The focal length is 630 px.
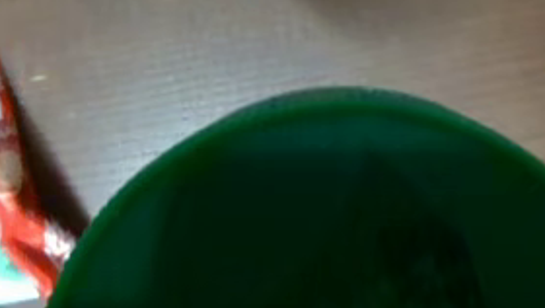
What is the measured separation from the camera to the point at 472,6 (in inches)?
9.13

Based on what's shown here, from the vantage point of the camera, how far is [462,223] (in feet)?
0.231

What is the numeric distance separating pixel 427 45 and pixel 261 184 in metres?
0.182

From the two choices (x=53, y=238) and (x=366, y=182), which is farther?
(x=53, y=238)

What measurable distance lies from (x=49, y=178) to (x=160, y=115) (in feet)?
0.168

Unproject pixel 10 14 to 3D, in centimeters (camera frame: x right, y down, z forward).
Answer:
(-9.7, -5.2, 24.1)

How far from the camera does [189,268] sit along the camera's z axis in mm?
72

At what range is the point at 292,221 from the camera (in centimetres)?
7.2

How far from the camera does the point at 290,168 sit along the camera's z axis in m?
0.071

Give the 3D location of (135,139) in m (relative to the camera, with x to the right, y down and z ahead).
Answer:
(-0.053, -0.006, 0.253)

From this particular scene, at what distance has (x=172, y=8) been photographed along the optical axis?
23.7 cm

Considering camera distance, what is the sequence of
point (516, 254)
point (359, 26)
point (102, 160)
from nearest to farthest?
point (516, 254), point (359, 26), point (102, 160)

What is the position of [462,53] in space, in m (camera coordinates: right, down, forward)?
(0.074, -0.039, 0.237)

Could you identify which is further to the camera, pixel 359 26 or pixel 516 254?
pixel 359 26

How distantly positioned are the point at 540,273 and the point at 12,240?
211 mm

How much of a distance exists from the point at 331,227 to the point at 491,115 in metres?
0.192

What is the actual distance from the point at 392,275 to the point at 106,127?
7.82 inches

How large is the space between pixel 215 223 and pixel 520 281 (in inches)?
1.36

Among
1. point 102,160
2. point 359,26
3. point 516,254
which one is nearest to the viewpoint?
point 516,254

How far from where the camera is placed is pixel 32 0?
9.41 inches

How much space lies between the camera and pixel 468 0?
0.231 m

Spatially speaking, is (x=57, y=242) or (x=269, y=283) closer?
(x=269, y=283)

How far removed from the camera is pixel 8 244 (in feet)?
0.788
